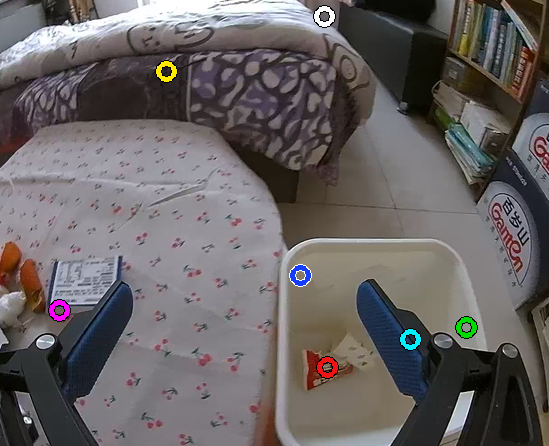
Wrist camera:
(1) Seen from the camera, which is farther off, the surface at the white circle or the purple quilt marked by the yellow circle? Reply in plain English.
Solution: Measured from the camera, the farther of the surface at the white circle and the purple quilt marked by the yellow circle is the surface at the white circle.
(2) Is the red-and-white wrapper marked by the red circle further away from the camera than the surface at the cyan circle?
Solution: Yes
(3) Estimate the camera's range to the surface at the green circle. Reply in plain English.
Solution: The z-distance from the camera to the surface at the green circle is 23.8 cm.
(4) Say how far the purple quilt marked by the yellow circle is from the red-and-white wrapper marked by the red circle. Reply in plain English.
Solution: The purple quilt marked by the yellow circle and the red-and-white wrapper marked by the red circle sit about 58.1 cm from each other.
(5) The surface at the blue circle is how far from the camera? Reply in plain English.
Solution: From the viewpoint of this photo, the surface at the blue circle is 31.0 cm away.
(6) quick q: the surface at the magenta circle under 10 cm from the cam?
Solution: No
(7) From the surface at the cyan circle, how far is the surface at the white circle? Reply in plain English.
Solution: The vector from the surface at the cyan circle to the surface at the white circle has a length of 249.8 cm.
